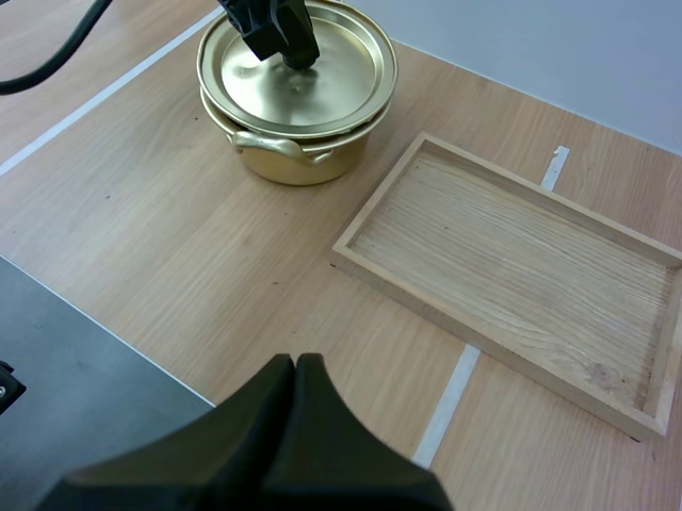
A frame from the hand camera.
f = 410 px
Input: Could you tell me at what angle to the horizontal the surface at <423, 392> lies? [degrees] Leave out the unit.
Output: 0
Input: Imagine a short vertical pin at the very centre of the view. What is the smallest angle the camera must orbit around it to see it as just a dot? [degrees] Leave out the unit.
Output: 30
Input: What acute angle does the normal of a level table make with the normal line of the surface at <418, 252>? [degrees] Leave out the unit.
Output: 0
